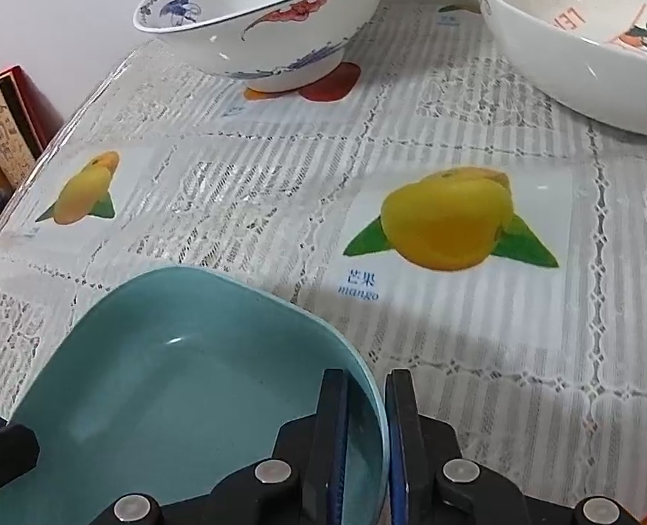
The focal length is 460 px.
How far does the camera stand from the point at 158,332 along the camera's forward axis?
16.6 centimetres

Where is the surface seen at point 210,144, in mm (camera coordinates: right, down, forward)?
(-71, -74, 272)

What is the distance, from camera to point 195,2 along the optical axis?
30.1 cm

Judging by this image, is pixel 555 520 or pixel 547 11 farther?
pixel 547 11

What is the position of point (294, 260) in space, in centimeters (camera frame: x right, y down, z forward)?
(-1.3, -0.1, 19.9)

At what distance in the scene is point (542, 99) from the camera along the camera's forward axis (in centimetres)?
22.9

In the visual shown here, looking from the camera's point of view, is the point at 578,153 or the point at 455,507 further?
the point at 578,153

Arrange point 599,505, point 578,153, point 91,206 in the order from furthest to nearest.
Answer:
1. point 91,206
2. point 578,153
3. point 599,505

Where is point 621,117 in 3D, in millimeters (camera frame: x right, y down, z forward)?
(139, -70, 174)

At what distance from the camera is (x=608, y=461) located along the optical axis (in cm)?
12.1

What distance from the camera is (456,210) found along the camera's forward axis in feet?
0.62

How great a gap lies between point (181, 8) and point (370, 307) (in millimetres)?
268

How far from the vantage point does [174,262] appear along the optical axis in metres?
0.22

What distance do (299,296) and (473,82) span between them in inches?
6.64

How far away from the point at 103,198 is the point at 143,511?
0.25 m

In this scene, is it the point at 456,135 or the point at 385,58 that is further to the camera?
the point at 385,58

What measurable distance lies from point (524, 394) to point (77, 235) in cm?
26.5

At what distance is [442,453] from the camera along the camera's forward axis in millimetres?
83

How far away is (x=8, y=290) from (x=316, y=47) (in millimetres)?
252

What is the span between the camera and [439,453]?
0.272 ft

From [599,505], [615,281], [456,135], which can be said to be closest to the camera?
[599,505]

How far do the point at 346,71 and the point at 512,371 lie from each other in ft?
0.74

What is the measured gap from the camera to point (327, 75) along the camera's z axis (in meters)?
0.29
